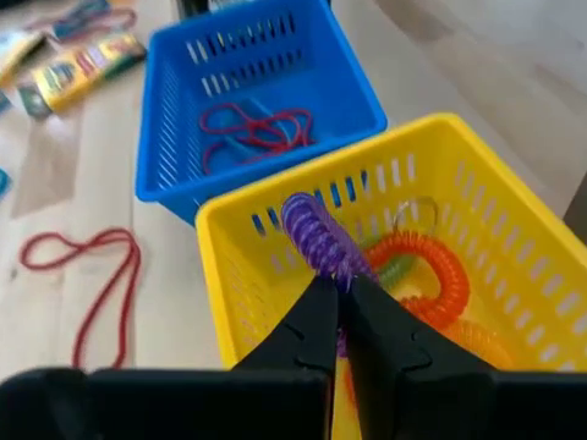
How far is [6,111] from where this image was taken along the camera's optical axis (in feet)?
1.186

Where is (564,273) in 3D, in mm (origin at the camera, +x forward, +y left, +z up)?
(120, -84, -16)

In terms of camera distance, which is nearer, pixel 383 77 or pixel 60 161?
pixel 383 77

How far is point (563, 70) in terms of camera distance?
0.241m

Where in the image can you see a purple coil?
(319, 238)

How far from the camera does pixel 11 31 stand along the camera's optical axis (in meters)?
0.472

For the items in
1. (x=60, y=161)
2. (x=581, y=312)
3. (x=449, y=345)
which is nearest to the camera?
(x=449, y=345)

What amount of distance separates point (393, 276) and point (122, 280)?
14.6 cm

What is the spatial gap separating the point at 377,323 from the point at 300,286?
0.387ft

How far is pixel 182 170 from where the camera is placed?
22.1 cm

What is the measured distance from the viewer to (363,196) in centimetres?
17.2

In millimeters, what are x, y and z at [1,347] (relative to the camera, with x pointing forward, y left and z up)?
(212, 155, -68)

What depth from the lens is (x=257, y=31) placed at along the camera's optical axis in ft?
0.874

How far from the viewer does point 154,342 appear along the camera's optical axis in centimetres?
19.4

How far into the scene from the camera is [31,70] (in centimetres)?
39.9

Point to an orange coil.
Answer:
[429, 280]

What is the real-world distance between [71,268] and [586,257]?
0.814 ft

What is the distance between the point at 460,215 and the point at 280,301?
90 mm

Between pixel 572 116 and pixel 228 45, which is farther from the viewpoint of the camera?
pixel 228 45
